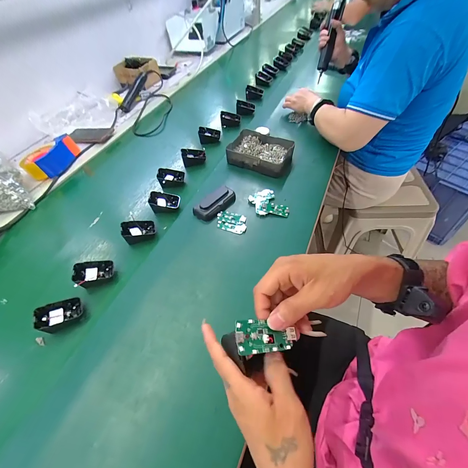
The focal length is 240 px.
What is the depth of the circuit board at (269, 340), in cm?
24.3
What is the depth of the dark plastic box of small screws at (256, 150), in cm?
66.8
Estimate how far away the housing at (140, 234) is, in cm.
53.5
